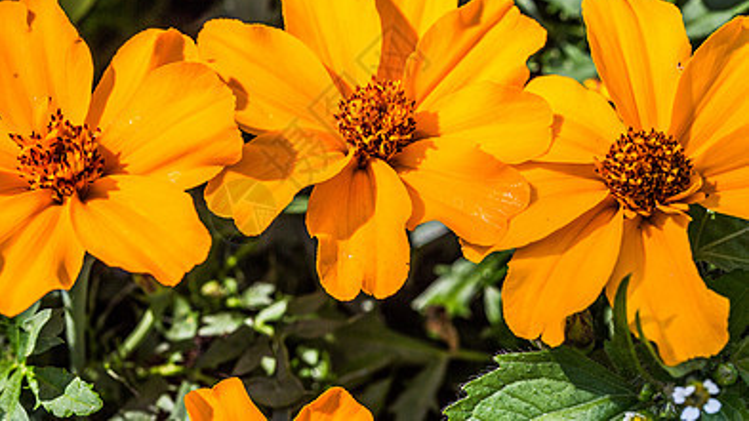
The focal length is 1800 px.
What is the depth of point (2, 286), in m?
0.229
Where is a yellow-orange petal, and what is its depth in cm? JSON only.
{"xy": [669, 292], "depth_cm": 23.1}
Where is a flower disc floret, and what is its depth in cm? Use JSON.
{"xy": [647, 170], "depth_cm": 23.7}
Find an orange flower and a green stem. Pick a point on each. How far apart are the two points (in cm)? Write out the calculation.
Orange flower: at (378, 115), depth ≈ 24.5 cm
Green stem: at (77, 317), depth ≈ 25.2 cm
Gap in the image plane ≈ 5.0 cm
Depth gap = 25.2 − 24.5 = 0.7 cm
Straight-line distance = √(gap in the image plane² + depth gap²) = √(5.0² + 0.7²) = 5.0 cm
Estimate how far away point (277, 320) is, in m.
0.272
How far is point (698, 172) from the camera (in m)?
0.242
